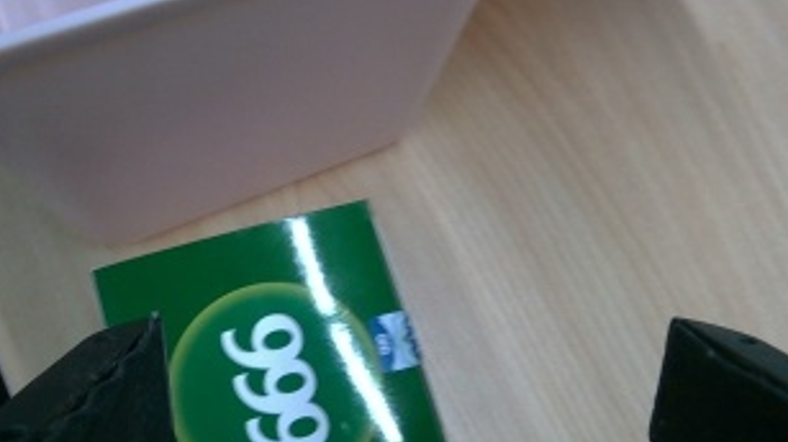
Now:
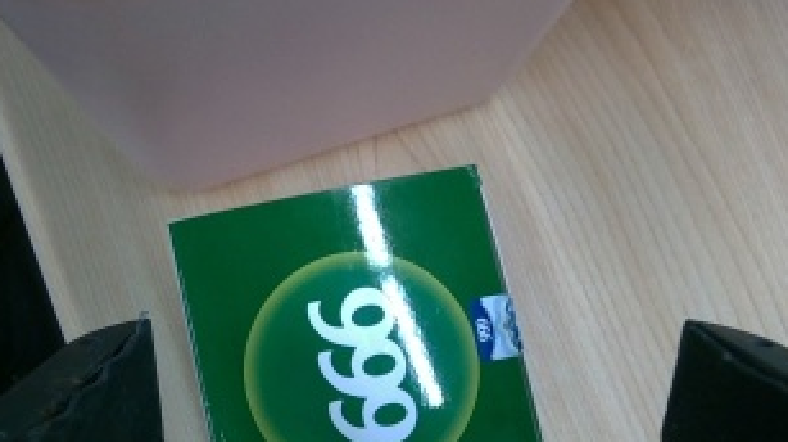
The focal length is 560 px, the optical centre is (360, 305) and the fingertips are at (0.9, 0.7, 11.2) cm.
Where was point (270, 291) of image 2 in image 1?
[187, 324]
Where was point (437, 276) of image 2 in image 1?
[340, 299]
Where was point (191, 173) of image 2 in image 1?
[122, 226]
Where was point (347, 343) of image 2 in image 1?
[260, 365]
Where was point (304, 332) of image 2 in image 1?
[219, 359]
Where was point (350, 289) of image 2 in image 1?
[260, 316]
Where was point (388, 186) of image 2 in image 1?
[290, 223]
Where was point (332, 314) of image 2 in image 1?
[244, 341]
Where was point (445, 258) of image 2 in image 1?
[345, 282]
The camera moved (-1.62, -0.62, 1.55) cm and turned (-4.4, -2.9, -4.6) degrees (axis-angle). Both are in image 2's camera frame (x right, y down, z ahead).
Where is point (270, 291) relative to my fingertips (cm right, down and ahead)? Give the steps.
Same point in image 1: (187, 324)
Lens distortion: small
Corrected for the turn = (187, 324) rotated by (4.4, 2.9, 4.6) degrees = (218, 268)
Parallax in x = 218 − 270 = -52 px
Pixels from centre = 218 − 360 = -142 px
Depth = (focal length × move right − pixels from centre × move ahead) ÷ parallax = (560 × (-1.62) − (-142) × 1.55) ÷ (-52) = (-907.2 − (-220.1)) ÷ (-52) = -687.1 ÷ (-52) = 13.2 cm
Right of the camera = (x − centre x) × depth ÷ focal length = (270 − 360) × 13.2 ÷ 560 = -2.1 cm
Down from the camera = (y − centre y) × depth ÷ focal length = (291 − 305) × 13.2 ÷ 560 = -0.3 cm
Offset = (right, down, depth) − fingertips = (-2.1, -0.3, 13.2) − (0.9, 0.7, 11.2) = (-3.0, -1.0, 2.0) cm
Is that point where the fingertips would close? no
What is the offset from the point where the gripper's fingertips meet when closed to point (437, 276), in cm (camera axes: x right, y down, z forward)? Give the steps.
Same point in image 1: (340, 299)
Lens distortion: small
Corrected for the turn = (340, 299) rotated by (4.4, 2.9, 4.6) degrees = (371, 255)
Parallax in x = 371 − 437 = -66 px
Pixels from centre = 371 − 360 = 11 px
Depth = (focal length × move right − pixels from centre × move ahead) ÷ parallax = (560 × (-1.62) − 11 × 1.55) ÷ (-66) = (-907.2 − 17.05) ÷ (-66) = -924.25 ÷ (-66) = 14.0 cm
Right of the camera = (x − centre x) × depth ÷ focal length = (437 − 360) × 14.0 ÷ 560 = 1.9 cm
Down from the camera = (y − centre y) × depth ÷ focal length = (276 − 305) × 14.0 ÷ 560 = -0.7 cm
Offset = (right, down, depth) − fingertips = (1.9, -0.7, 14.0) − (0.9, 0.7, 11.2) = (1.0, -1.4, 2.8) cm
Is that point where the fingertips would close? no
